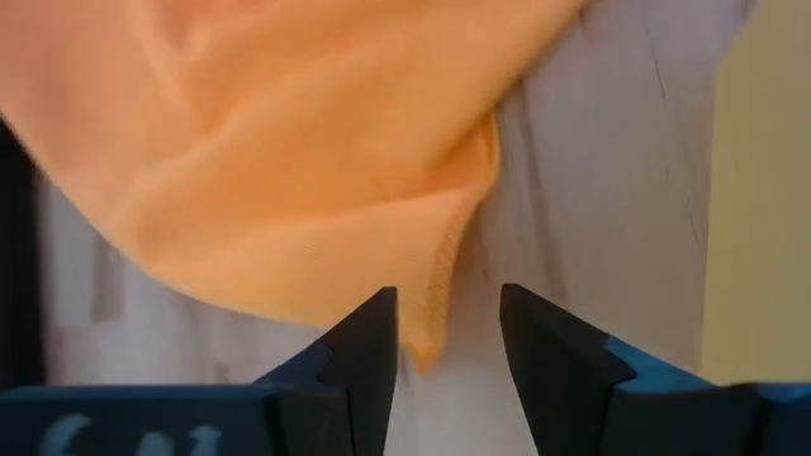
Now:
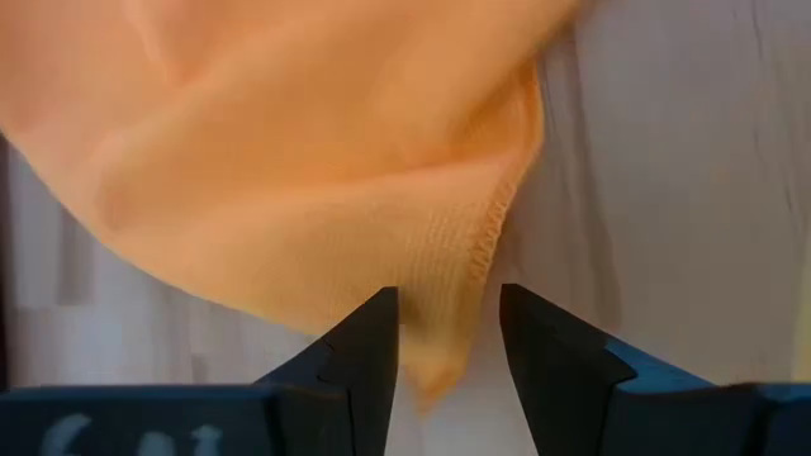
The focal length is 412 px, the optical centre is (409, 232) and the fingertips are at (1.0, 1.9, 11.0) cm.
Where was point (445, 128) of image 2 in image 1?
[424, 164]
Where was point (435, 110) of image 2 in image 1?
[416, 151]
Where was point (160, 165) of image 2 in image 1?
[188, 197]
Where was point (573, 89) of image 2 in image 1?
[526, 133]
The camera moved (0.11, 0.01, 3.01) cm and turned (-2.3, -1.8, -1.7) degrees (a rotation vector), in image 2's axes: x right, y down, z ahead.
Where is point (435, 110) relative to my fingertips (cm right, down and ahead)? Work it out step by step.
Match in image 1: (416, 151)
Lens distortion: small
With the camera's turn undone = (416, 151) rotated by (2.3, 1.8, 1.7) degrees = (432, 134)
Parallax in y = 134 − 110 = 24 px
Pixels from centre = 134 − 232 = -98 px
Depth = (focal length × move down − pixels from centre × move ahead) ÷ parallax = (412 × 0.01 − (-98) × 3.01) ÷ 24 = (4.12 − (-294.98)) ÷ 24 = 299.1 ÷ 24 = 12.5 cm
Right of the camera = (x − centre x) × depth ÷ focal length = (435 − 409) × 12.5 ÷ 412 = 0.8 cm
Down from the camera = (y − centre y) × depth ÷ focal length = (110 − 232) × 12.5 ÷ 412 = -3.7 cm
From the fingertips = (right, down, depth) − fingertips = (0.8, -3.7, 12.5) − (1.0, 1.9, 11.0) = (-0.2, -5.6, 1.5) cm
If I closed now, would that point be between the fingertips? no
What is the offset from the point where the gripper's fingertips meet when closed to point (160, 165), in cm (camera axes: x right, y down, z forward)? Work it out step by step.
Match in image 1: (188, 197)
Lens distortion: small
With the camera's turn undone = (188, 197) rotated by (2.3, 1.8, 1.7) degrees = (205, 175)
Parallax in x = 205 − 160 = 45 px
Pixels from centre = 205 − 409 = -204 px
Depth = (focal length × move right − pixels from centre × move ahead) ÷ parallax = (412 × 0.11 − (-204) × 3.01) ÷ 45 = (45.32 − (-614.04)) ÷ 45 = 659.36 ÷ 45 = 14.7 cm
Right of the camera = (x − centre x) × depth ÷ focal length = (160 − 409) × 14.7 ÷ 412 = -8.9 cm
Down from the camera = (y − centre y) × depth ÷ focal length = (165 − 232) × 14.7 ÷ 412 = -2.4 cm
From the fingertips = (right, down, depth) − fingertips = (-8.9, -2.4, 14.7) − (1.0, 1.9, 11.0) = (-9.9, -4.3, 3.7) cm
If I closed now, would that point be between the fingertips? no
